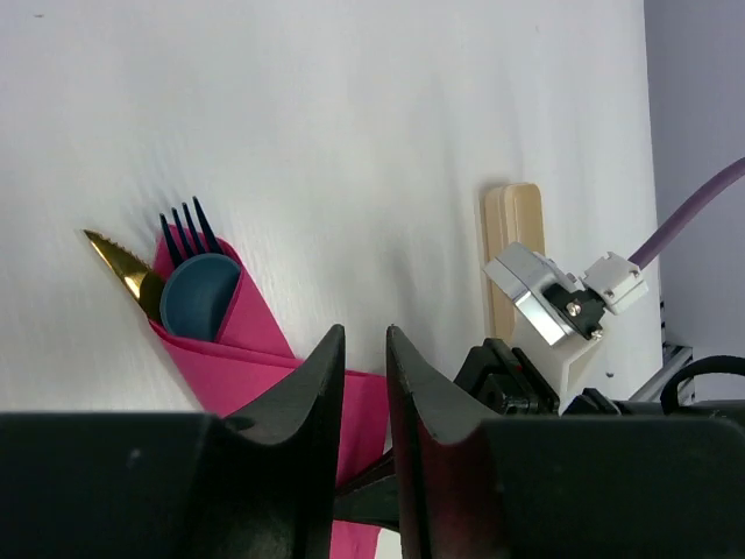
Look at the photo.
Q1. Starting at the middle of the photo, does the path to the blue fork at x=213, y=247 head away from or towards the right border?
A1. Away from

Q2. With respect to the yellow knife at x=143, y=284, does a leftward slide of the gripper in the camera image move it toward it or away from it?
A2. Toward it

Q3. To shove the yellow knife at x=143, y=284 toward the middle of the image, which side of it do you press on, left or right?
A3. Left

